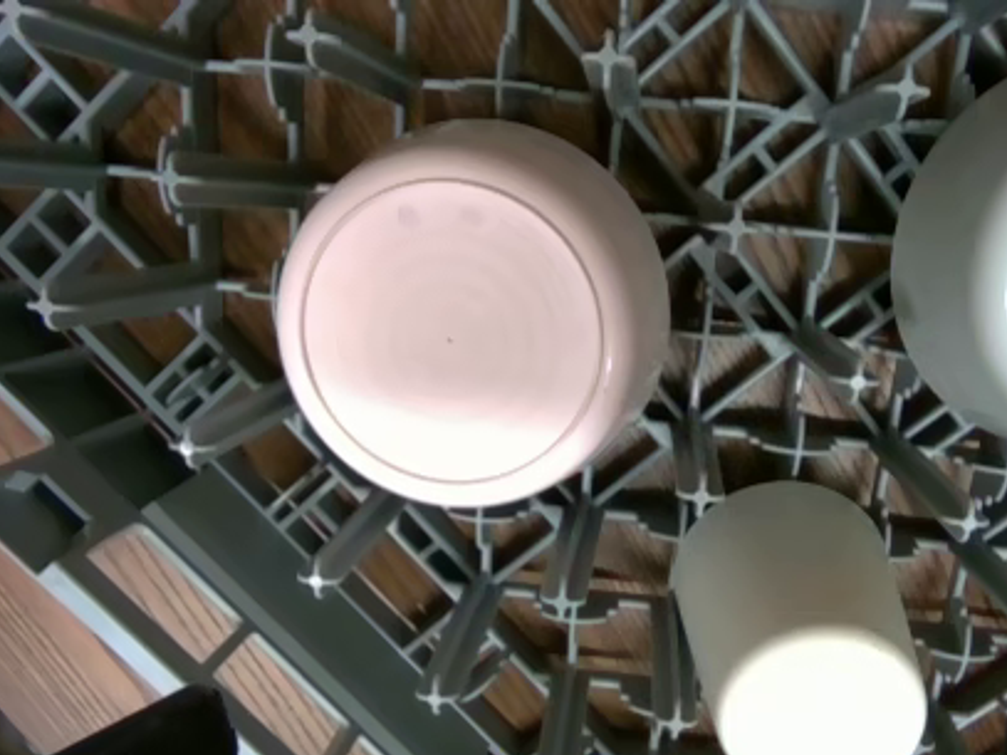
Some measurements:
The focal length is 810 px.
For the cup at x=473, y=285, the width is 108 millimetres.
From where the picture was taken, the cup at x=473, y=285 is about 206 millimetres away.
